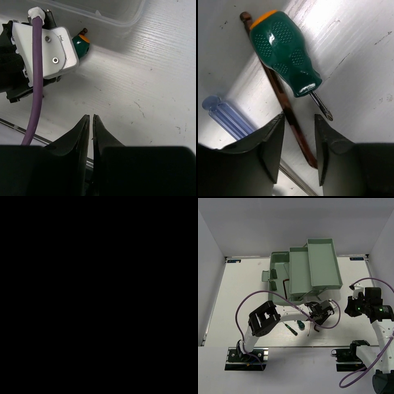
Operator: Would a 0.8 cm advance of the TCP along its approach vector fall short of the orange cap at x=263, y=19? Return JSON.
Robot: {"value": true}
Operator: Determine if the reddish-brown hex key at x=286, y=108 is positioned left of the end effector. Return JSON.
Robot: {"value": true}
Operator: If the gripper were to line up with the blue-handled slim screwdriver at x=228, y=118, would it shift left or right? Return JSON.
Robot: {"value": "left"}
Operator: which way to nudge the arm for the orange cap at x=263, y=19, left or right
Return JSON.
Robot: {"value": "left"}
